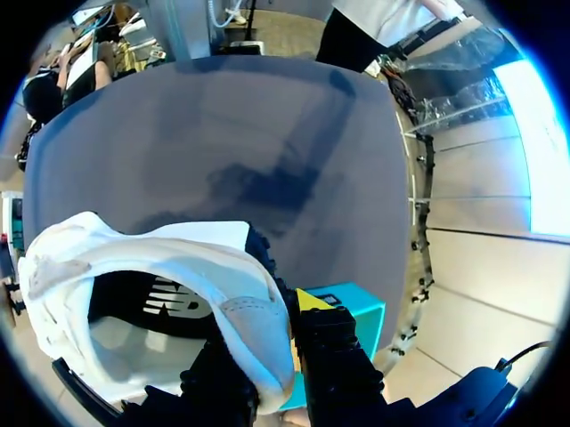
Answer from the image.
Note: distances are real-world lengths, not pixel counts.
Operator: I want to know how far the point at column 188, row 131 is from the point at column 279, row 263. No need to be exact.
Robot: approximately 372 mm
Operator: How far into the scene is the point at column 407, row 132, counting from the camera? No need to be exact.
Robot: approximately 1433 mm
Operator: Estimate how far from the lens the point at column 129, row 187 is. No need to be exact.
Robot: approximately 334 mm
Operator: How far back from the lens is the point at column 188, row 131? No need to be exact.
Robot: approximately 361 mm
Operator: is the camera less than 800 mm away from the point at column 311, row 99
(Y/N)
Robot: Y
